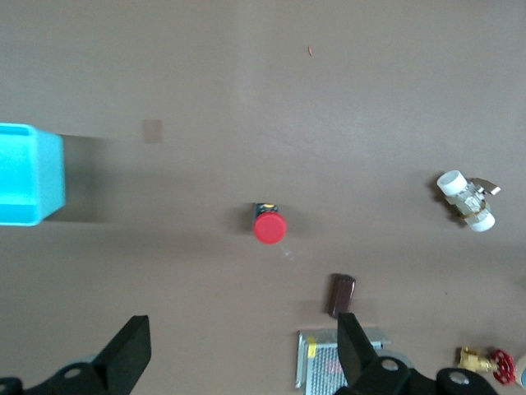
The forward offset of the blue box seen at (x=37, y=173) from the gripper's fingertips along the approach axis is 18.1 cm.
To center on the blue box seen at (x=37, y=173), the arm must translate left.
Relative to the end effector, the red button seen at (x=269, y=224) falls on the right.
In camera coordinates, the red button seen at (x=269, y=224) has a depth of 37.0 cm.
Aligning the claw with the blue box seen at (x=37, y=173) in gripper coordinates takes 23.5 cm to the left and 7.6 cm up.
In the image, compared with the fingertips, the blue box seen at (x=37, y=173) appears higher.
